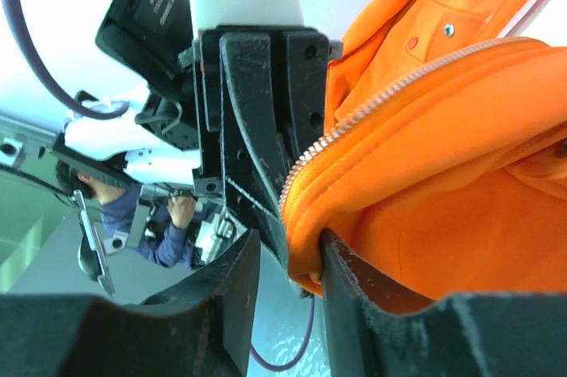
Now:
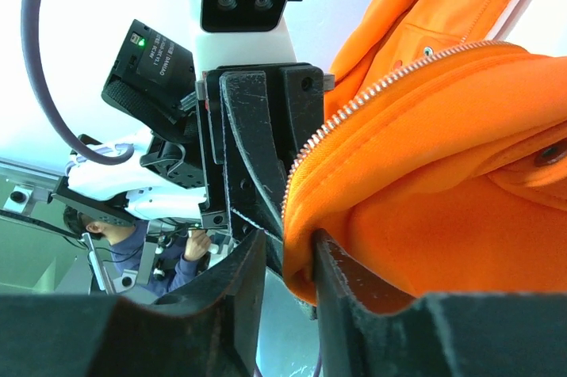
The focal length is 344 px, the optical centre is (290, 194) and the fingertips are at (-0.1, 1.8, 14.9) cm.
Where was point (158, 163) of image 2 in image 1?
[153, 122]
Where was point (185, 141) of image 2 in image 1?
[182, 98]
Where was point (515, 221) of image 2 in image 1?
[532, 215]
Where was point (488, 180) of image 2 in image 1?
[505, 172]
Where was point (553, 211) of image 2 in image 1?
out of view
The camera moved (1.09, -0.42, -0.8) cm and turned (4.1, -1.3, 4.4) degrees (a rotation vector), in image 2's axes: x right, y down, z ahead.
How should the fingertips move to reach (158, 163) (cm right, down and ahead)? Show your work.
Match in image 1: (153, 122)
Lens distortion: small
Corrected for the turn = (153, 122) rotated by (-4.1, 1.3, -4.4) degrees = (159, 158)
Disparity in y = 158 - 163 = -5 px, too small to triangulate
Depth: about 32.0 cm
Right of the camera = (x - centre x) * depth / focal length = (158 - 290) * 32.0 / 344 = -12.3 cm
Down from the camera = (y - centre y) * depth / focal length = (163 - 194) * 32.0 / 344 = -2.9 cm
Offset = (right, down, depth) - fingertips = (-12.3, -2.9, 32.0) - (-0.1, 1.8, 14.9) = (-12.2, -4.7, 17.1) cm
Between the fingers? no
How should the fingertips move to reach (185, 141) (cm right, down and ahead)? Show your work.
Match in image 1: (182, 98)
Lens distortion: small
Corrected for the turn = (182, 98) rotated by (-4.1, 1.3, -4.4) degrees = (186, 133)
Disparity in y = 133 - 141 = -8 px, too small to triangulate
Depth: about 27.7 cm
Right of the camera = (x - centre x) * depth / focal length = (185 - 290) * 27.7 / 344 = -8.5 cm
Down from the camera = (y - centre y) * depth / focal length = (141 - 194) * 27.7 / 344 = -4.3 cm
Offset = (right, down, depth) - fingertips = (-8.5, -4.3, 27.7) - (-0.1, 1.8, 14.9) = (-8.4, -6.1, 12.8) cm
Between the fingers? no
